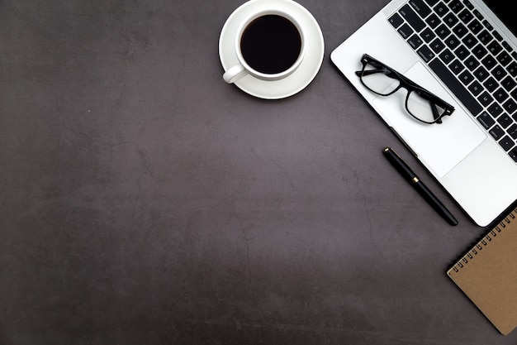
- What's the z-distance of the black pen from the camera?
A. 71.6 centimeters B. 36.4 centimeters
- A. 71.6 centimeters
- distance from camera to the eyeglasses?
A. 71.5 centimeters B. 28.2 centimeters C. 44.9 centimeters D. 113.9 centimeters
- A. 71.5 centimeters
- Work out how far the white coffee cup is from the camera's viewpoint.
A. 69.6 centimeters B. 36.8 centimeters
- A. 69.6 centimeters
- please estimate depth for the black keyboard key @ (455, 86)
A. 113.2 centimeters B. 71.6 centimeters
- B. 71.6 centimeters
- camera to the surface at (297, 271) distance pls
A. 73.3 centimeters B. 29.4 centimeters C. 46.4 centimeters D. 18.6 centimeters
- A. 73.3 centimeters
